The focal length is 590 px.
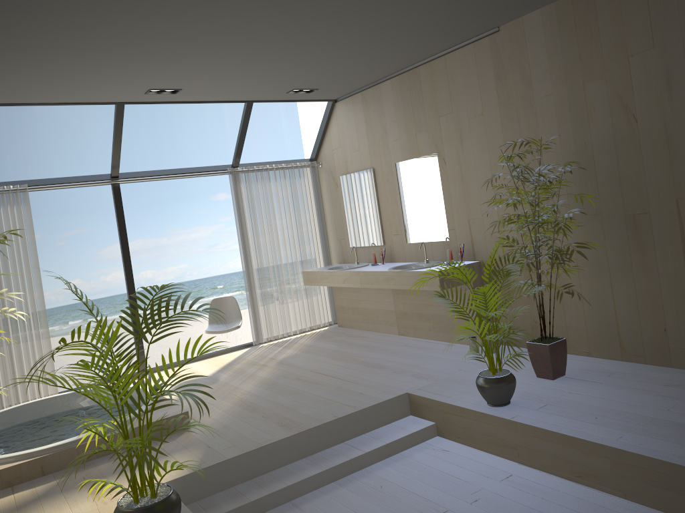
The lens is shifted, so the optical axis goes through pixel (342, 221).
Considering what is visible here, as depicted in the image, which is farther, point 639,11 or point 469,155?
point 469,155

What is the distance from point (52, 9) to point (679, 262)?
4.21 metres

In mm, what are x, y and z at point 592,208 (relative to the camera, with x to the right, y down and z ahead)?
(1883, -98, 4462)

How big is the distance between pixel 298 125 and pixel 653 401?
14980mm

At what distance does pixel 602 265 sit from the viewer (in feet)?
14.6

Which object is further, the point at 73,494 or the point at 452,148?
the point at 452,148

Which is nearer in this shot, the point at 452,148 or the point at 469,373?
the point at 469,373

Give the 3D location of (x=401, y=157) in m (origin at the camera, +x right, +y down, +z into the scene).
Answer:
(0.61, -0.67, 6.21)

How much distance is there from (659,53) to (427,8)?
157 centimetres

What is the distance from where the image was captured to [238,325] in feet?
20.1

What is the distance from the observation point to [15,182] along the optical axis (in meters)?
5.75

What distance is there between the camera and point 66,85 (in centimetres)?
485

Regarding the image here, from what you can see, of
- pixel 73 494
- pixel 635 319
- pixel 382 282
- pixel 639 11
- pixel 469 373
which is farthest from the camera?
pixel 382 282

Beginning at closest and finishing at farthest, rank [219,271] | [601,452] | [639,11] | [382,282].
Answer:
1. [601,452]
2. [639,11]
3. [382,282]
4. [219,271]

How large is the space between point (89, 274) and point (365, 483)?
45.2 ft

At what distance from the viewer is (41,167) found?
15.2m

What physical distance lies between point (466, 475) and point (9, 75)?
13.8 feet

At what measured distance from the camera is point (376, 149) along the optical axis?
21.4 ft

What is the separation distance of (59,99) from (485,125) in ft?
12.4

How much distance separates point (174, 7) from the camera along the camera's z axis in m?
3.54

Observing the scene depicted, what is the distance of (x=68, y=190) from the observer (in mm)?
15455

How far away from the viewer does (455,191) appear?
5626mm

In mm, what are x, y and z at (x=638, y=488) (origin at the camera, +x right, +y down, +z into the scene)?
(1473, 1333, 2946)
